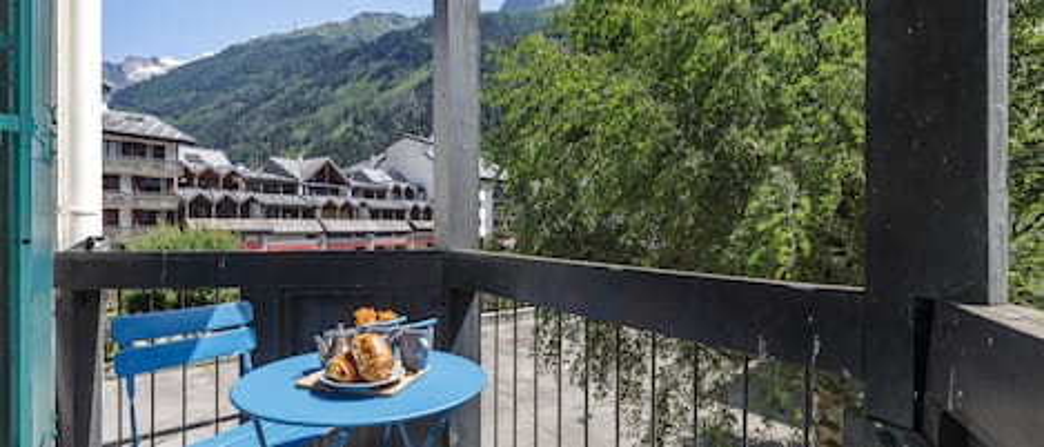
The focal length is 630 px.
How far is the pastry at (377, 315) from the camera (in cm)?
187.3
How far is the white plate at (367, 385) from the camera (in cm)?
161.8
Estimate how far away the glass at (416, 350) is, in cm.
175.2
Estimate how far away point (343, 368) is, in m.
1.613
